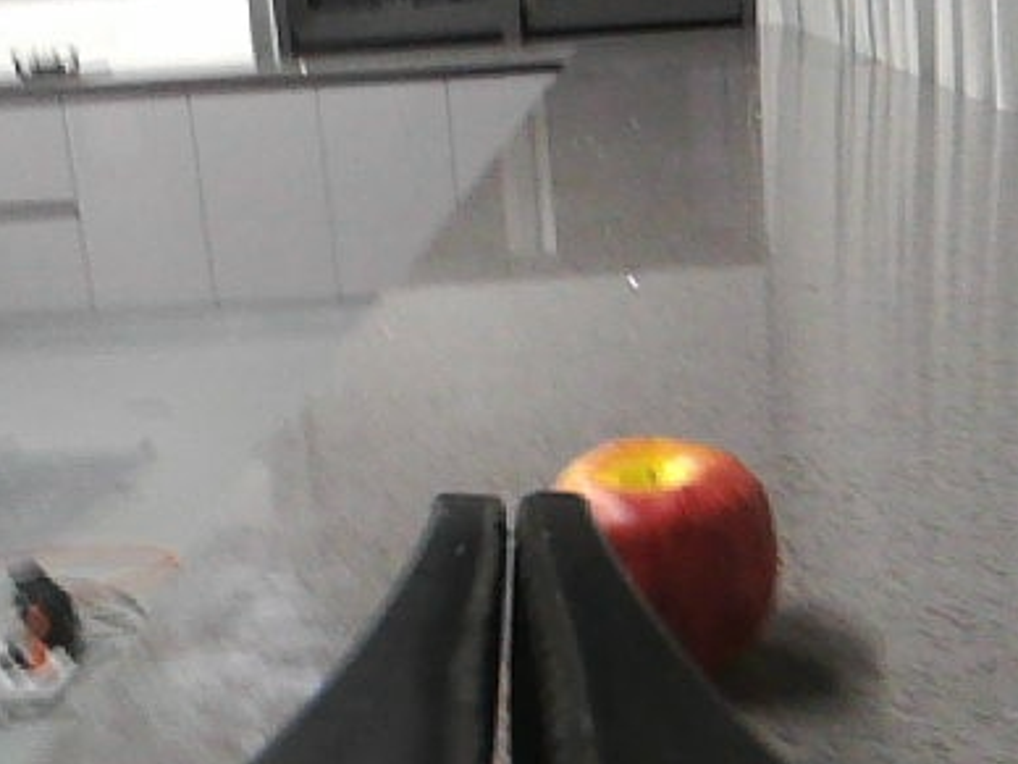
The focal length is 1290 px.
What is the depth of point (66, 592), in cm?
229.1
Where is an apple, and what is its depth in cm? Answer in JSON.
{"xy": [680, 508], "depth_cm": 37.5}
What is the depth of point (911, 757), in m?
0.347
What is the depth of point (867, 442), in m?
0.575
